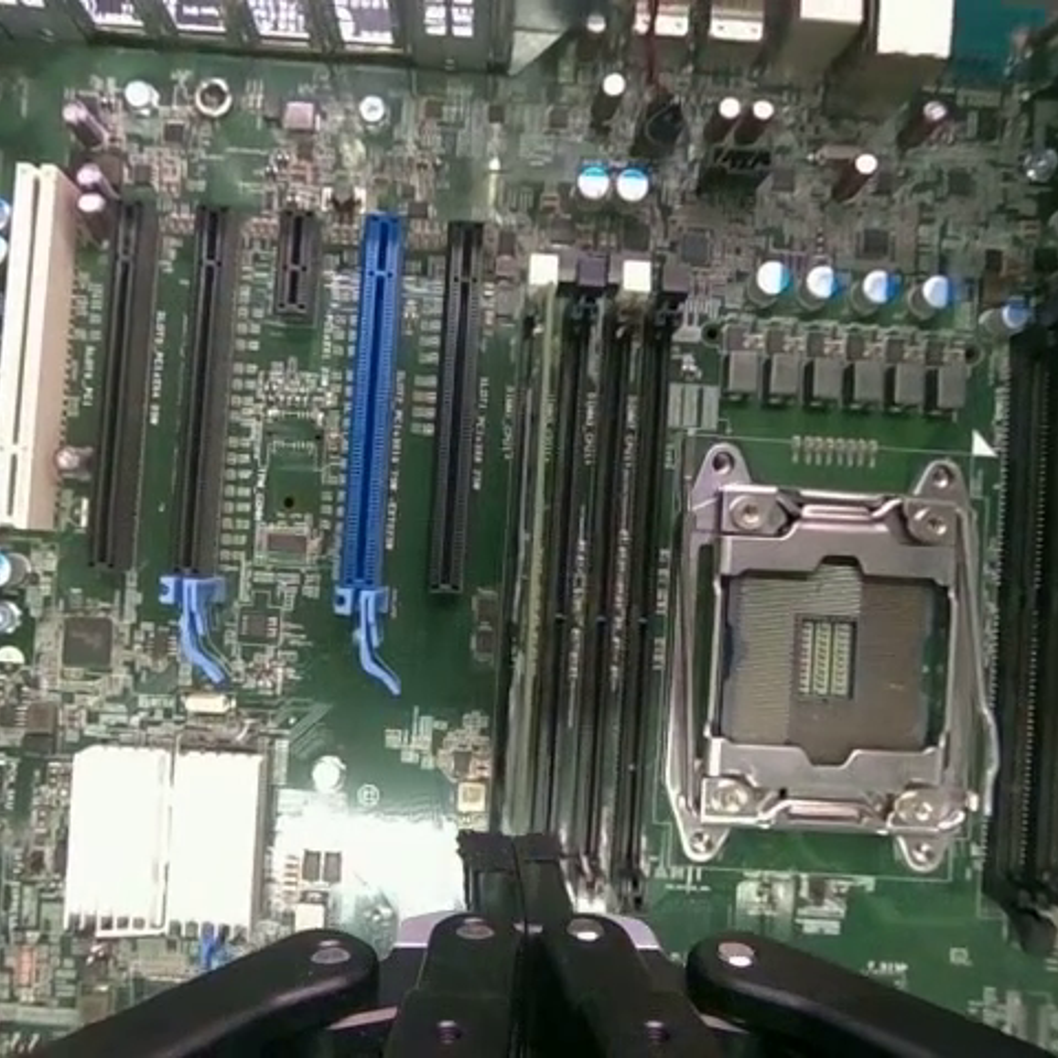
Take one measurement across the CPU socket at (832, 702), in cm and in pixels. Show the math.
Physical size ≈ 8.3 cm
Edges: (826, 829), (843, 492)
Size in the image = √((843 - 826)² + (829 - 492)²) = 337 px
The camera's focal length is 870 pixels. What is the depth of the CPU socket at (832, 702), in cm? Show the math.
Depth = focal length × physical size / size in the image = 870 × 8.3 / 337 = 21.4 cm
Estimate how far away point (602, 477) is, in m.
0.214
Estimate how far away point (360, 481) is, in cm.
20.7
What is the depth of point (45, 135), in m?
0.216
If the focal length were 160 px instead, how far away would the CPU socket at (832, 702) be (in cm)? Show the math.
Depth = focal length × physical size / size in the image = 160 × 8.3 / 337 = 3.9 cm
